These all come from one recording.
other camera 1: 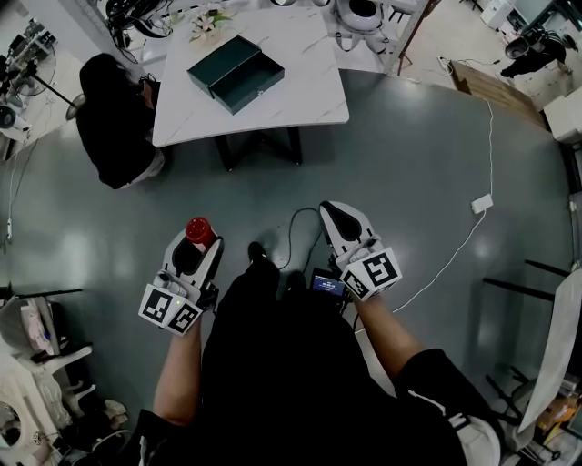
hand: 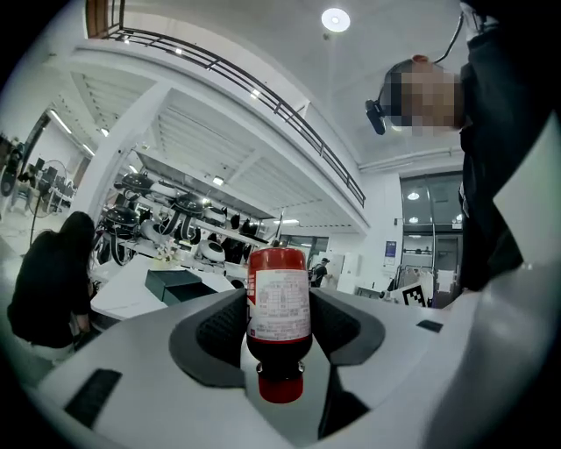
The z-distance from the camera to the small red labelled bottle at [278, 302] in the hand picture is 9 cm.
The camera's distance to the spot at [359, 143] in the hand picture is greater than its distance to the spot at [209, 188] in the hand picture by 209 cm.
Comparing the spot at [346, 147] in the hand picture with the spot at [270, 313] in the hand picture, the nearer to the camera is the spot at [270, 313] in the hand picture.
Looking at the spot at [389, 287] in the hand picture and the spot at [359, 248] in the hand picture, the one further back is the spot at [359, 248] in the hand picture.
